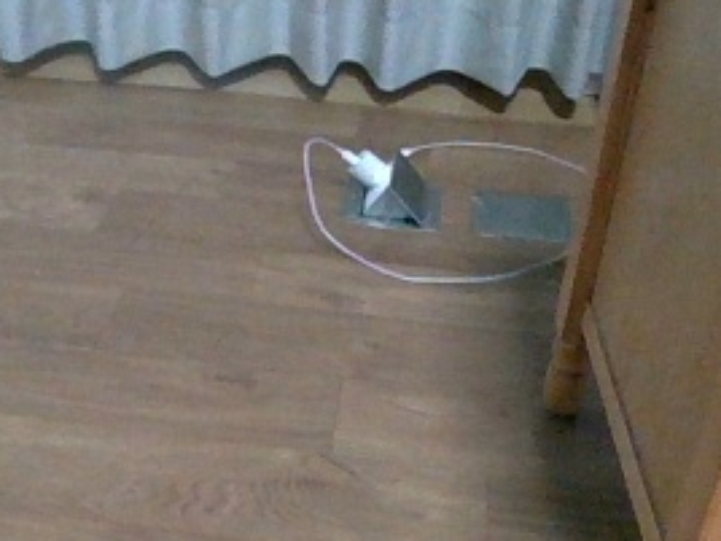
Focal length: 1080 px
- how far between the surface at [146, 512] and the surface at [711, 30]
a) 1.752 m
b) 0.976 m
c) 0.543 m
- c
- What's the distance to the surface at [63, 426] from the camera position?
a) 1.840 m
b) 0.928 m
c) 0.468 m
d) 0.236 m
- b
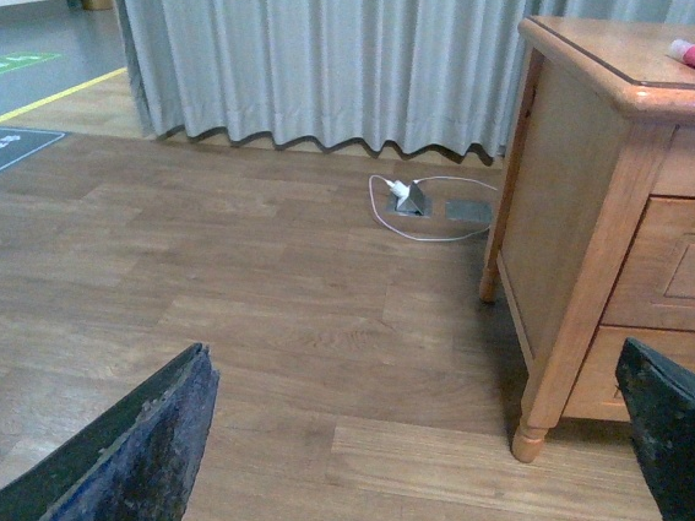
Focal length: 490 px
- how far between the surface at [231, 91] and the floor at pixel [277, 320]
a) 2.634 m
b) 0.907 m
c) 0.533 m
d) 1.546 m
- b
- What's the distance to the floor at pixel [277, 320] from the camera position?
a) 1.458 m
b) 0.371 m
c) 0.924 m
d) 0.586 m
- c
